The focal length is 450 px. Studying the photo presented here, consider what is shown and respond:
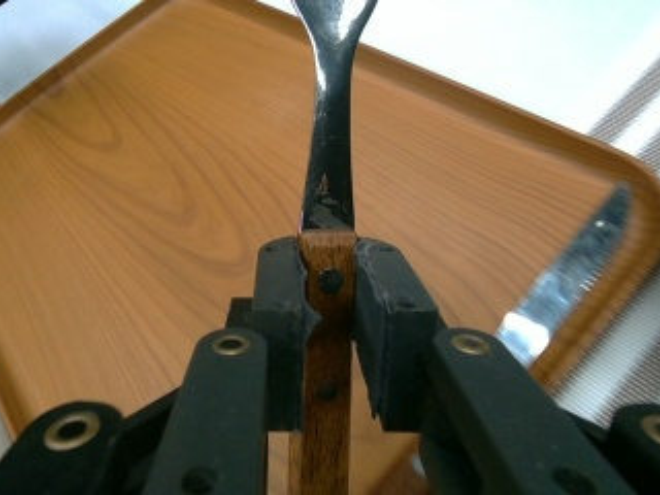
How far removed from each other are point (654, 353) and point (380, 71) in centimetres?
18.9

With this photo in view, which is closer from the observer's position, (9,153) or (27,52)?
(9,153)

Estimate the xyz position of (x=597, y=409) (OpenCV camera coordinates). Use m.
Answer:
(0.092, 0.056, 0.164)

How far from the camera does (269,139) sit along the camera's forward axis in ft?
0.834

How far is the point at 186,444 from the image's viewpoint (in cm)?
4.6

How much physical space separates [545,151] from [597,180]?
0.99 inches

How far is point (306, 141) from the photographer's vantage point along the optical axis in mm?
248

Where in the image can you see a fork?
(331,124)

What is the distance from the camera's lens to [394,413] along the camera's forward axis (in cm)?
7.2

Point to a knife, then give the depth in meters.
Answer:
(572, 269), 0.183 meters

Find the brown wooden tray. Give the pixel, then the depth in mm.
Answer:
(110, 176), 263 mm

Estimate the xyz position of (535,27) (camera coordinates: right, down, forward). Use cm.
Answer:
(11.6, -12.6, 26.7)

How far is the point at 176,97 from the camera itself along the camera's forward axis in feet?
0.955

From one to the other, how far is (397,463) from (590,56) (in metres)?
0.227

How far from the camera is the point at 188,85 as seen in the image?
0.967ft

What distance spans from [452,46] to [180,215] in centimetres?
18.7

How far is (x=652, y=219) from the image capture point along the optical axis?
0.604 feet

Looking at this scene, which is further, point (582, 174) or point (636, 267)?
point (582, 174)

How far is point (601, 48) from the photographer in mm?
250

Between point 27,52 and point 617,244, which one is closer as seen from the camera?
point 617,244
